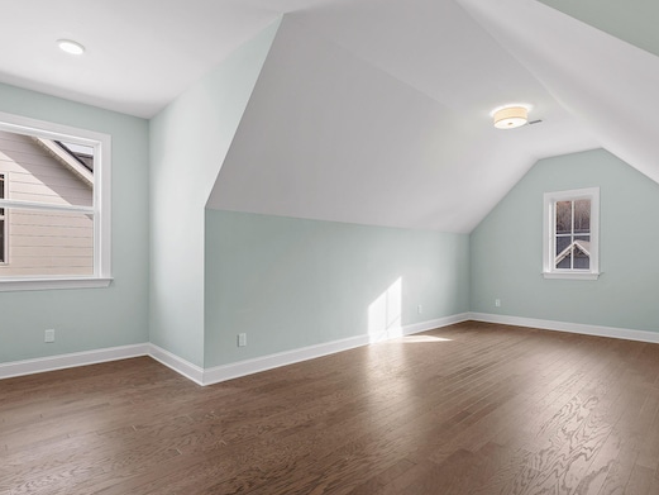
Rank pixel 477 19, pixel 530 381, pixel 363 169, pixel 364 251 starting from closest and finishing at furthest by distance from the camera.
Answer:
pixel 477 19 → pixel 530 381 → pixel 363 169 → pixel 364 251

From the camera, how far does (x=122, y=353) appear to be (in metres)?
4.20

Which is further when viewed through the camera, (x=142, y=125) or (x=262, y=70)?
(x=142, y=125)

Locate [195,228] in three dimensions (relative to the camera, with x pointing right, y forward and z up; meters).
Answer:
(-1.23, 3.53, 0.17)

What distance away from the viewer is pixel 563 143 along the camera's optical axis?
5.11 metres

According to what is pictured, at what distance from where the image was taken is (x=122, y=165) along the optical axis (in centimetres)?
428

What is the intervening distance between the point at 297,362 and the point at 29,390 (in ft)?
7.58

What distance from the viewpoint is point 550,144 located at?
5.18 meters

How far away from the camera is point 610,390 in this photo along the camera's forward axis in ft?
10.4

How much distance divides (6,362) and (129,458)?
231 cm

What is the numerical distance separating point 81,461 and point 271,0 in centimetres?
288

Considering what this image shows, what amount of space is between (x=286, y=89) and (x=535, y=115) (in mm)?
2799

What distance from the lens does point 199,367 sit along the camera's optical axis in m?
3.43

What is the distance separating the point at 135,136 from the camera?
4.38 meters

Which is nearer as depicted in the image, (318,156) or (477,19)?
(477,19)

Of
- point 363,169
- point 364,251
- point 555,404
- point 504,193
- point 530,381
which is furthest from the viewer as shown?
point 504,193

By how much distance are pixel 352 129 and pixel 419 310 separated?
10.6 feet

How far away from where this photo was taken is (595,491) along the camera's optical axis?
1.81 meters

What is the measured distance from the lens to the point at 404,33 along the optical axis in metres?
2.60

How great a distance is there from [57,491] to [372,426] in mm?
1734

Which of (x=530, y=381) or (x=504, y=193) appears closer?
(x=530, y=381)

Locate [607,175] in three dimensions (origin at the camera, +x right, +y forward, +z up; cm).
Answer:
(390, 527, 101)

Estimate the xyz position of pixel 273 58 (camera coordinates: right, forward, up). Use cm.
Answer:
(-39, 270, 133)
